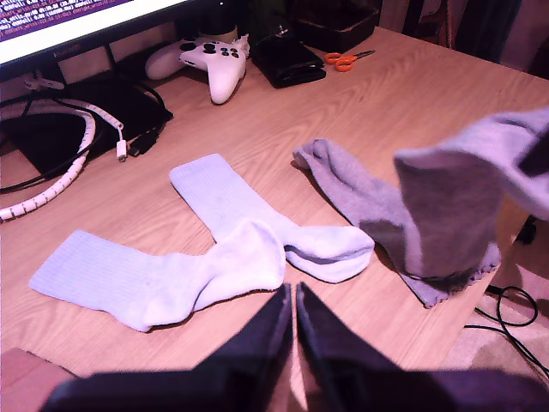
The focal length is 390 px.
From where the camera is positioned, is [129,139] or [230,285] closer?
[230,285]

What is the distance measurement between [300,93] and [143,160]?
25.1 centimetres

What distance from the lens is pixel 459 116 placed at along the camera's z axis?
54.1cm

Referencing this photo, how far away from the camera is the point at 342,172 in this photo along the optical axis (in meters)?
0.437

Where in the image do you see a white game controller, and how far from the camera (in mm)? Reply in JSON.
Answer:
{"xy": [219, 64], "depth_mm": 560}

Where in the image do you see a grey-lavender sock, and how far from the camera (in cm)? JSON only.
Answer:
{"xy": [455, 197], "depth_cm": 27.1}

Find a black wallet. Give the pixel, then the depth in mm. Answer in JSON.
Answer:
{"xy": [287, 60], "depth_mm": 601}

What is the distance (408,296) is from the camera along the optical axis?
0.353 metres

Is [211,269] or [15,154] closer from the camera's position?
[211,269]

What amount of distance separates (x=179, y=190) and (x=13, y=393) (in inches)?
9.23

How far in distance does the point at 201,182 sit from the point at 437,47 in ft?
1.653

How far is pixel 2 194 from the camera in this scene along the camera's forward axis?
44.7 centimetres

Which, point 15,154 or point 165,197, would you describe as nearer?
point 165,197

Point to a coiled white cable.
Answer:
(60, 180)

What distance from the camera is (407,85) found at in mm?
598

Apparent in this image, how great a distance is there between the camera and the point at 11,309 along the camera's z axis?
34.7 centimetres

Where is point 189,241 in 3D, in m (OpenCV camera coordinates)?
(-0.093, 0.032, 0.397)

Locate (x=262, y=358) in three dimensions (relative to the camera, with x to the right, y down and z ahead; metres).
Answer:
(-0.004, 0.032, 0.085)

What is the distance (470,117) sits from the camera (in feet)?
1.770

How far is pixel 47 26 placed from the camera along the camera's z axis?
1.350 ft

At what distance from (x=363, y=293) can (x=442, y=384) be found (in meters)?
0.309
